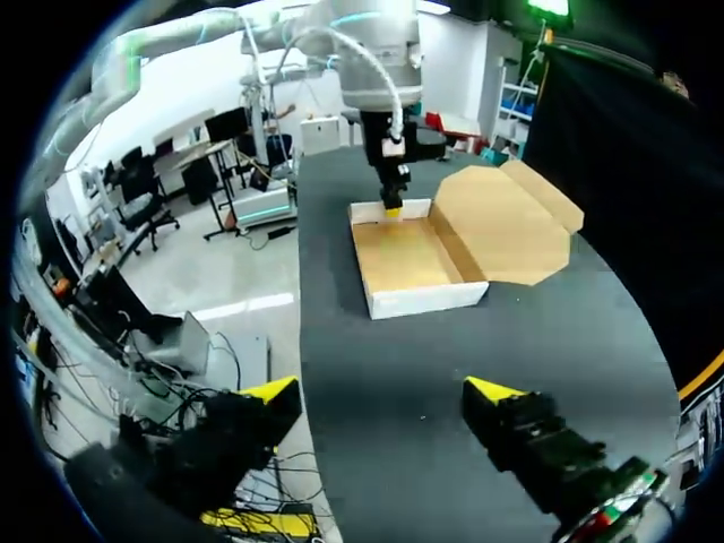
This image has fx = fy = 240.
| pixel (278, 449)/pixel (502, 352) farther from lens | pixel (278, 449) |
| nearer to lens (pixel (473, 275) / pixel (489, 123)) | pixel (473, 275) |
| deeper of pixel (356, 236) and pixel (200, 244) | pixel (200, 244) |
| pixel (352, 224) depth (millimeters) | 391 |
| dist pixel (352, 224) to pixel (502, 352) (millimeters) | 303 |
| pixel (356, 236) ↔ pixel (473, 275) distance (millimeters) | 188 |
